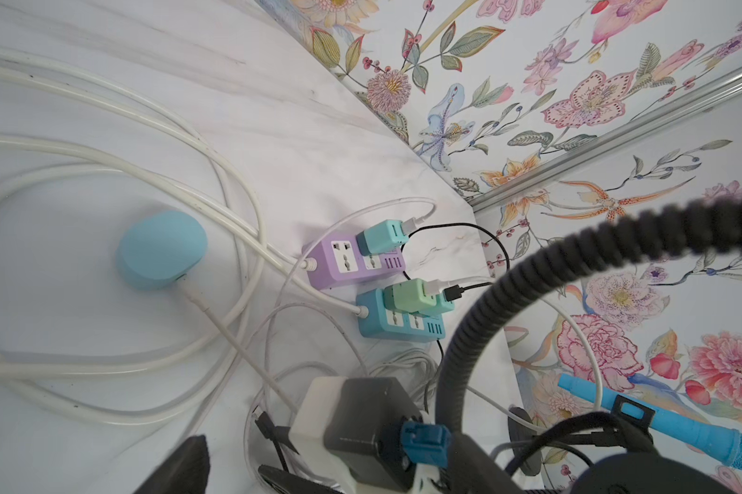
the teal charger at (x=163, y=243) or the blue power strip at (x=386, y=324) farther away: the blue power strip
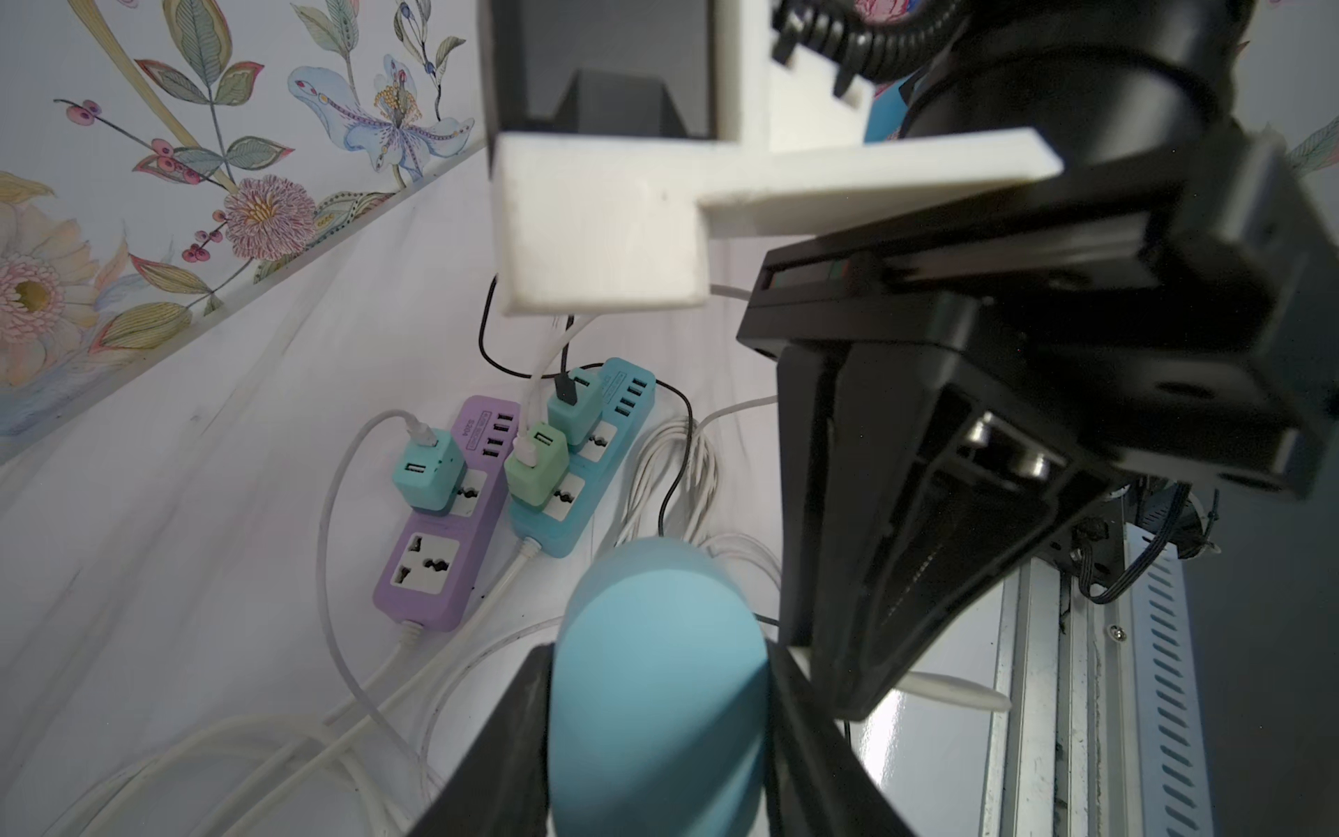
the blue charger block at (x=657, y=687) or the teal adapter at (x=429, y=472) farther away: the teal adapter
